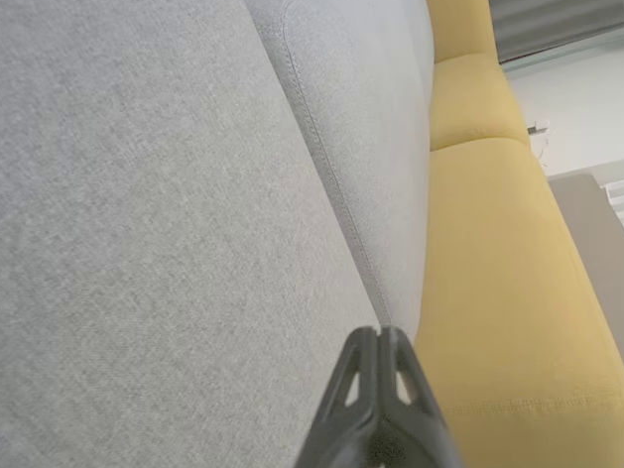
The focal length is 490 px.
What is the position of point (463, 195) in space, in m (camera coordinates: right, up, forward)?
(0.411, 0.105, 1.303)

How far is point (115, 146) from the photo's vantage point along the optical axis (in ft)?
0.634

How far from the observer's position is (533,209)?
1.149m

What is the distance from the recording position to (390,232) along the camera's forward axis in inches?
27.40

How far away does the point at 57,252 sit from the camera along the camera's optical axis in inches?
6.24

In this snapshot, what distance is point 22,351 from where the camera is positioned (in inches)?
5.52

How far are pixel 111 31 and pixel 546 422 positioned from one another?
73.7 centimetres

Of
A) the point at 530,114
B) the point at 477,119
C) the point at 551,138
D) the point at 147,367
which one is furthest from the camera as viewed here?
the point at 530,114

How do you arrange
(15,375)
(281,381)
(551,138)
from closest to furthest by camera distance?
1. (15,375)
2. (281,381)
3. (551,138)

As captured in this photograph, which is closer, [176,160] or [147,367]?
[147,367]

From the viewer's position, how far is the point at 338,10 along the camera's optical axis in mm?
721

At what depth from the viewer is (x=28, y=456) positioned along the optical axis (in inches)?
5.24

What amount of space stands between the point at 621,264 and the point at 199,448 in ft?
4.798

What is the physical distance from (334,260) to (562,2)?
12.283ft

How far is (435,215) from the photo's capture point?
126.4 centimetres

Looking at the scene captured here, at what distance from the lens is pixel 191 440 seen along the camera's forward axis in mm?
186

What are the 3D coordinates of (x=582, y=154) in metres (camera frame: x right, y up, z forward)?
(1.114, 0.337, 1.931)

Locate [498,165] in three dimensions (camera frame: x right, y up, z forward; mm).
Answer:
(545, 204, 1402)

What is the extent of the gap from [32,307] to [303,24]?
0.519 metres

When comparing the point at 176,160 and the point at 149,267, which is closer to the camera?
the point at 149,267

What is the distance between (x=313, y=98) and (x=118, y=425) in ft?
1.551

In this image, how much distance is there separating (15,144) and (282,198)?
0.576 feet

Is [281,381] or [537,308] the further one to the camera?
[537,308]
